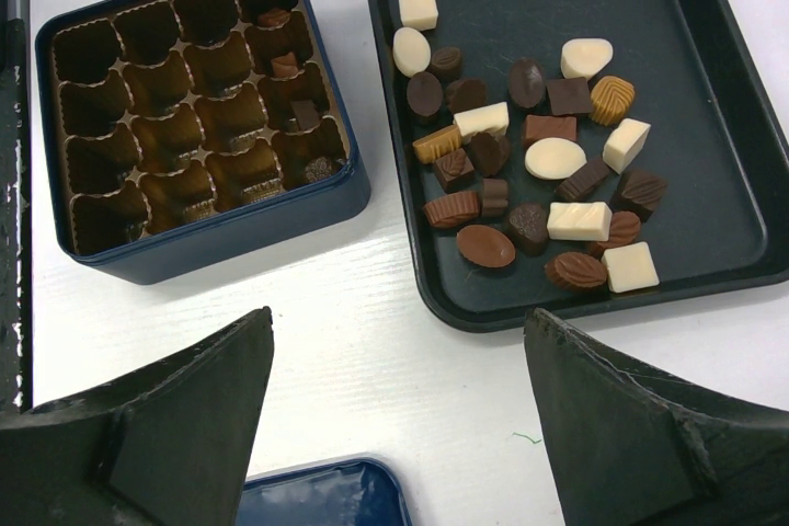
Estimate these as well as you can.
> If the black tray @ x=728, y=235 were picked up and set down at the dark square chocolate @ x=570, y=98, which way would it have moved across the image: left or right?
Left.
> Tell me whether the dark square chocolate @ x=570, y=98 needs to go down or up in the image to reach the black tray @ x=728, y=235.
Down.
